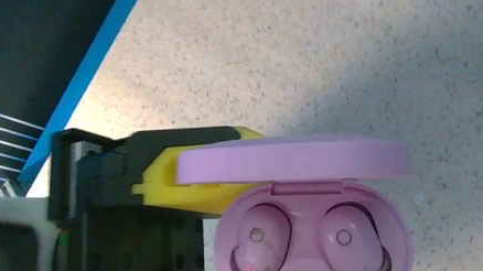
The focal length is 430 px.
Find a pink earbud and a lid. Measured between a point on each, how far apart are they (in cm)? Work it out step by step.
Pink earbud: at (264, 235), depth ≈ 12.2 cm
Lid: at (318, 158), depth ≈ 9.0 cm
Offset in the image plane ≈ 2.5 cm
Depth offset = 12.2 - 9.0 = 3.2 cm
Total distance = sqrt(offset in the image plane^2 + depth offset^2) = sqrt(2.5^2 + 3.2^2) = 4.1 cm
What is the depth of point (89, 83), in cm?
58.2
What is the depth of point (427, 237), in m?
0.291
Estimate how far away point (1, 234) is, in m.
0.109
